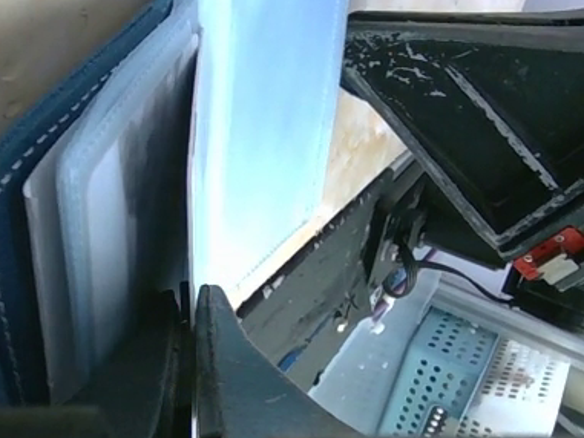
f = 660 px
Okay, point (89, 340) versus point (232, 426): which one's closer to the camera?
Point (232, 426)

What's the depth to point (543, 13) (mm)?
208 millimetres

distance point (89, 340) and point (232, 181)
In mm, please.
85 millimetres

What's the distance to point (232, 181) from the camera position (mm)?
177 millimetres

